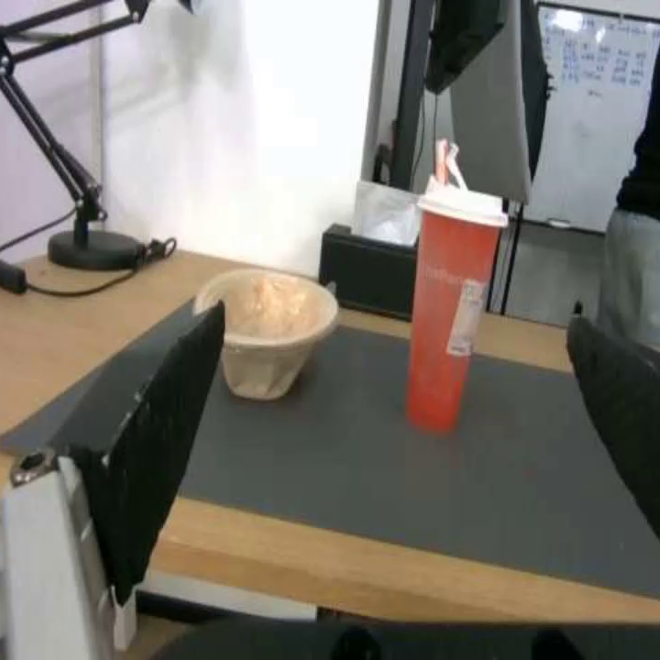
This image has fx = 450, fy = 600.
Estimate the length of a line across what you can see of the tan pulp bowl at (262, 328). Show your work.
Real size: about 13.4 cm
Opposite edges: (205, 285), (305, 360)
Apparent size = sqrt((305 - 205)^2 + (360 - 285)^2) = 125 px
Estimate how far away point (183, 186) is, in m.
0.911
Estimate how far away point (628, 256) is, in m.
1.159
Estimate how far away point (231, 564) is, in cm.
29.9
